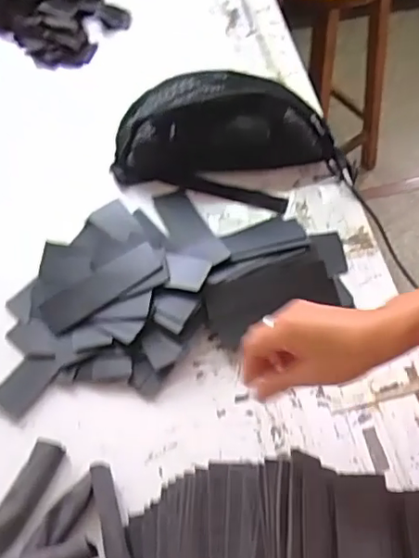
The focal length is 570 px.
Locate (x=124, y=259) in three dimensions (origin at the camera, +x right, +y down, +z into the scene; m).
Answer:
(-0.101, -0.019, 0.719)

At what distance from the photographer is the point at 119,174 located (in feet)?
2.663

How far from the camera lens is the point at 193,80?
82.4cm

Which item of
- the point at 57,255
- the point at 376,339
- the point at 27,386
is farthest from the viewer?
the point at 57,255

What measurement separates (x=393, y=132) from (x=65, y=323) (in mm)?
1469

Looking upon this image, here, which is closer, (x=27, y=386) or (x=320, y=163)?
(x=27, y=386)

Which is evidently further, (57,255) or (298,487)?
(57,255)

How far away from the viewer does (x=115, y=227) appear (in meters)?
0.756

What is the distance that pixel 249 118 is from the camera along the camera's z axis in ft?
2.561

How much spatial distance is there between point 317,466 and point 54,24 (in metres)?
0.782

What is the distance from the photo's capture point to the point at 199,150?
80.6cm

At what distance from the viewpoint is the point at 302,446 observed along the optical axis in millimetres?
603

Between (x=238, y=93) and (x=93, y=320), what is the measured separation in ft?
1.111

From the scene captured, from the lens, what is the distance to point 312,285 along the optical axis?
68.2 cm

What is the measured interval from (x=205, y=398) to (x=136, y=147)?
358 mm

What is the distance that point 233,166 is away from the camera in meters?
0.824

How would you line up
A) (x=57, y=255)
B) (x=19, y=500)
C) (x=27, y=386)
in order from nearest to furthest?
(x=19, y=500), (x=27, y=386), (x=57, y=255)

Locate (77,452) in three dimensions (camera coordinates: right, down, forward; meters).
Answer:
(-0.142, 0.191, 0.612)

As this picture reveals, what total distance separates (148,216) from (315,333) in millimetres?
374

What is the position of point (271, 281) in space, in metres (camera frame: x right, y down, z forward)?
(0.076, 0.006, 0.685)

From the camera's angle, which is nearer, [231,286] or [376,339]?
[376,339]

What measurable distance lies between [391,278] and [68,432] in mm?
427

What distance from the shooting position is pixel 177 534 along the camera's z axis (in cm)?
50.9
